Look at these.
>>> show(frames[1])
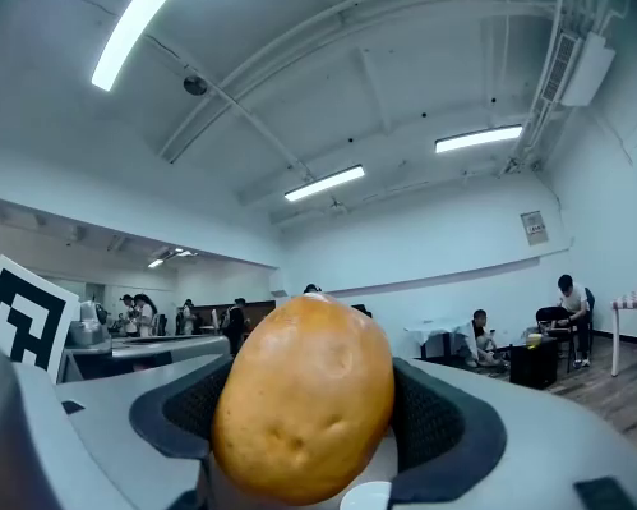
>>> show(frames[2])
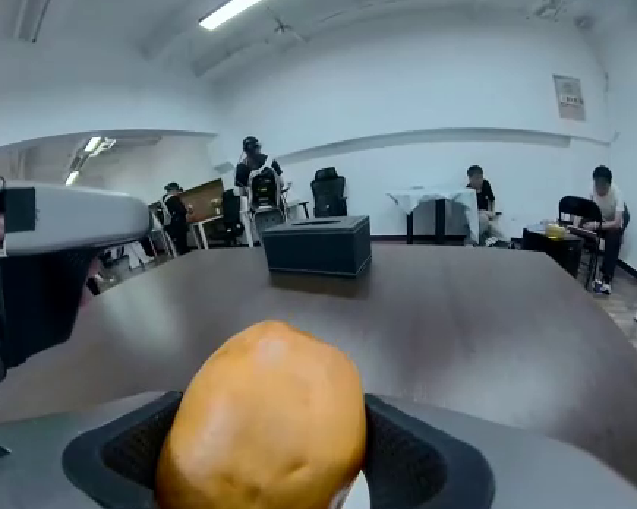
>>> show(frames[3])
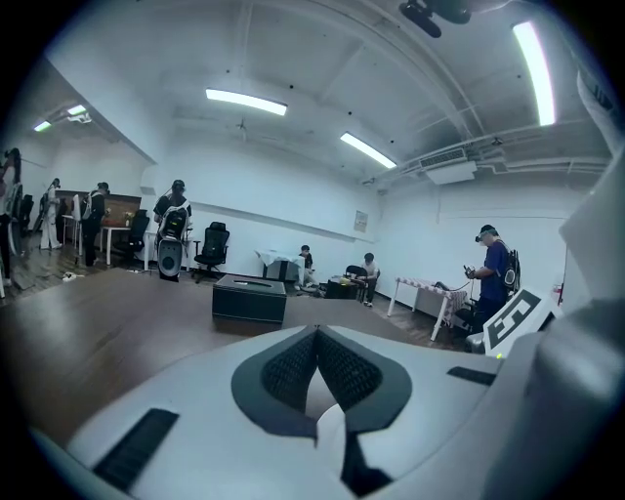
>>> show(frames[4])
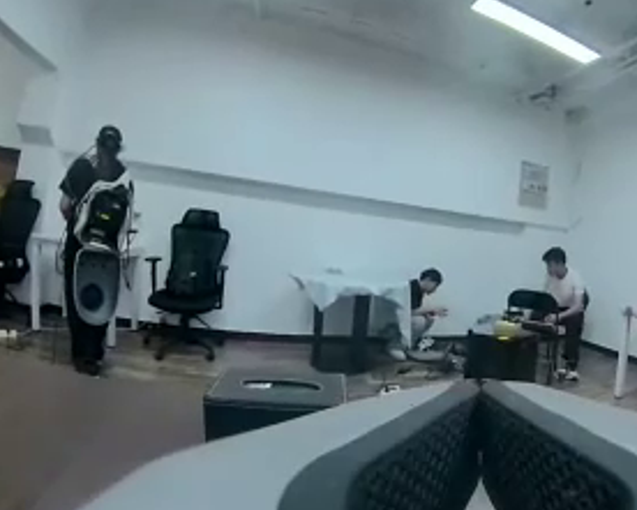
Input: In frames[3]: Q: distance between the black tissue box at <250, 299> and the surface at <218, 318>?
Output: 0.13 m
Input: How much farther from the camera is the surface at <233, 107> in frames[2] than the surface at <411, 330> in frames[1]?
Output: 0.96 m
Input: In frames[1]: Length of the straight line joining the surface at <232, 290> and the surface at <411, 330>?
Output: 4.98 m
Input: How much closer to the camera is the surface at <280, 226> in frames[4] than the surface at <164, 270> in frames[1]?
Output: 2.84 m
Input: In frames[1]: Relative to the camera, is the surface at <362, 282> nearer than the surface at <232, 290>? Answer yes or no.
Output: yes
